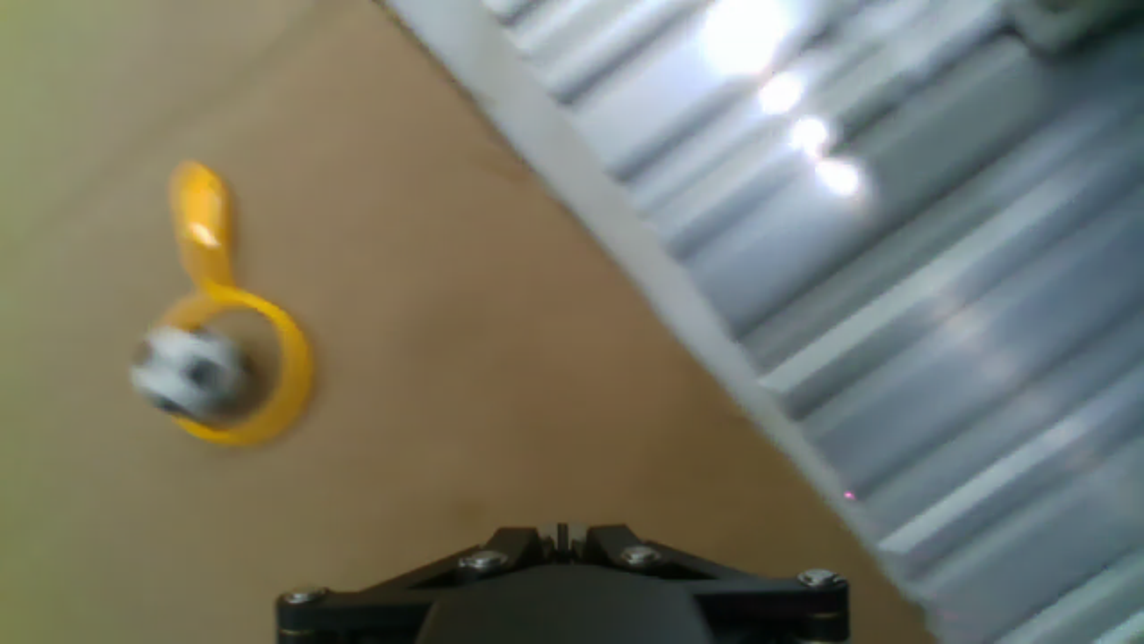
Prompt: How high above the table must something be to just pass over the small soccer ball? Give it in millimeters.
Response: 34 mm

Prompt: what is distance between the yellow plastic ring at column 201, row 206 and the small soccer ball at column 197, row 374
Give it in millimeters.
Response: 71 mm

